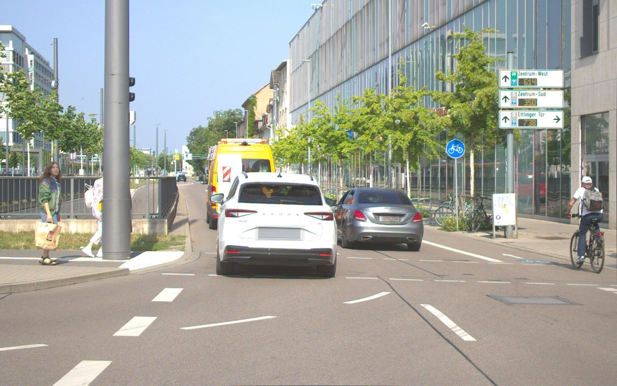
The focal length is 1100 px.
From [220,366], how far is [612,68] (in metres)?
27.0

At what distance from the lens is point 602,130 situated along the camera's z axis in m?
30.5

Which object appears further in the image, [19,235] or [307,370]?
[19,235]

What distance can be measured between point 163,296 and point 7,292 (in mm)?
1976

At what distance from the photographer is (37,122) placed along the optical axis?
53865mm

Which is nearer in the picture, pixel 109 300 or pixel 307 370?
pixel 307 370

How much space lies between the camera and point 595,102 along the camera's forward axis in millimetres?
35100

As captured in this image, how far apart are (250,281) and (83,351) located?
21.5 feet

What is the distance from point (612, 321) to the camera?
42.4ft

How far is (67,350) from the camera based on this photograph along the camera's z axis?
33.1ft

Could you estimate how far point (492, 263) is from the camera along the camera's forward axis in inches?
898

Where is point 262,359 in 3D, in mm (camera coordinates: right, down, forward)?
(-393, 1490, 9714)

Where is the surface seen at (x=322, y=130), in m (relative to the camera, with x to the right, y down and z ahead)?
(1.10, -3.93, 74.95)

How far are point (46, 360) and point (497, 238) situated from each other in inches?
927

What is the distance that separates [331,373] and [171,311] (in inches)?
170

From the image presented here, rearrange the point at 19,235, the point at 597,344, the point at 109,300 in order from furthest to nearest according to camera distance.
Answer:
the point at 19,235 > the point at 109,300 > the point at 597,344

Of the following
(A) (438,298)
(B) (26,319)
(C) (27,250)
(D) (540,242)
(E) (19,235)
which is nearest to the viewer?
(B) (26,319)

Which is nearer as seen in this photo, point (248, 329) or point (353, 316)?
point (248, 329)

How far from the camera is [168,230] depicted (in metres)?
26.0

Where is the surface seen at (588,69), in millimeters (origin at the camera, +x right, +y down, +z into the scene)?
(9149, -3847, 35756)

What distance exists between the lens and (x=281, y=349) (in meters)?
10.3

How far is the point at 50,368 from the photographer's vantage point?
908 cm

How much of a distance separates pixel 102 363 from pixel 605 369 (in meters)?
4.33
